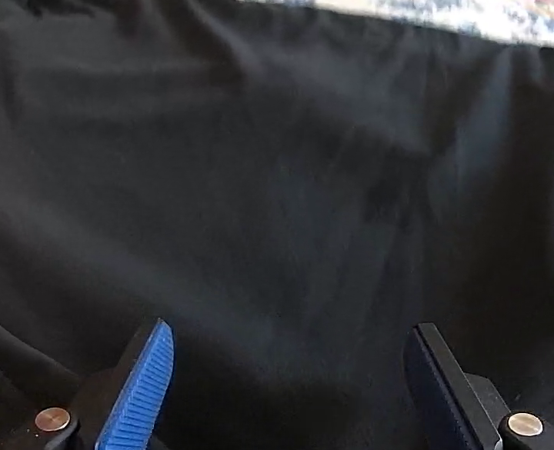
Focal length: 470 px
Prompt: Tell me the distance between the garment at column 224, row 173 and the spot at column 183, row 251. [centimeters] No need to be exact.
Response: That's roughly 5 cm.

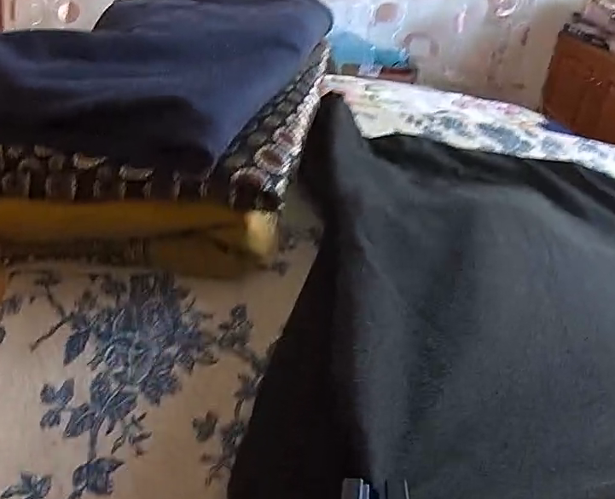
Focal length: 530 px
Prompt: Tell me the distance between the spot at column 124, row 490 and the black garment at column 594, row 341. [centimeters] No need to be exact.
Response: That's roughly 19 cm.

